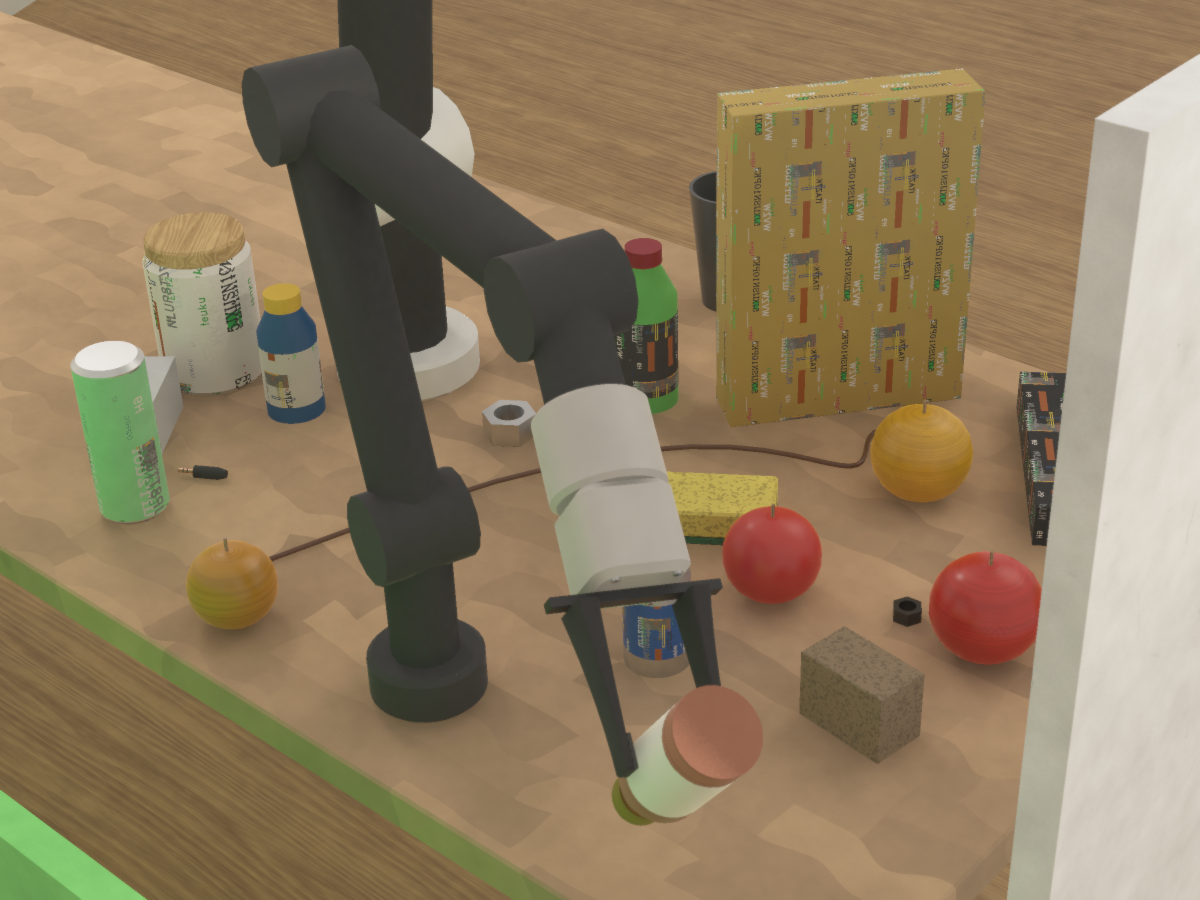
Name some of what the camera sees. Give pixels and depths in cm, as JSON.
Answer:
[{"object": "jar", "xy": [204, 301], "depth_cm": 156.3}, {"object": "bottle", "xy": [651, 329], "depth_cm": 152.6}]

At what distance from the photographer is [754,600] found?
4.377 feet

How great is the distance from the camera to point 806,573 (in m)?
1.31

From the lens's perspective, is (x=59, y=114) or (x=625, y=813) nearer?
(x=625, y=813)

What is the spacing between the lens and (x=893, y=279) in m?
1.50

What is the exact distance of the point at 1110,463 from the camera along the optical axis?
2.325 ft

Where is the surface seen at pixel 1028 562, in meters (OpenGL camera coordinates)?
(0.308, -0.081, -1.375)

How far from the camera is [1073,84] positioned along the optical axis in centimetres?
408.0

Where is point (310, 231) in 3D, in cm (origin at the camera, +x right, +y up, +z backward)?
(-17.3, 13.1, -114.5)

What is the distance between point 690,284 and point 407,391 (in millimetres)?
637

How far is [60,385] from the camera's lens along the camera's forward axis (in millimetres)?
1638

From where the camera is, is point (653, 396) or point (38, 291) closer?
point (653, 396)

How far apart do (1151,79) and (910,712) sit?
3202 millimetres

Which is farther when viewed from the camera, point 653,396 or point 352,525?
point 653,396

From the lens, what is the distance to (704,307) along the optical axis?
67.86 inches

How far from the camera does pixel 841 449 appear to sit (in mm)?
1512

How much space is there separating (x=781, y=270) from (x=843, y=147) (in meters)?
0.11

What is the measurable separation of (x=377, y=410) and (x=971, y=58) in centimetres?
331.9
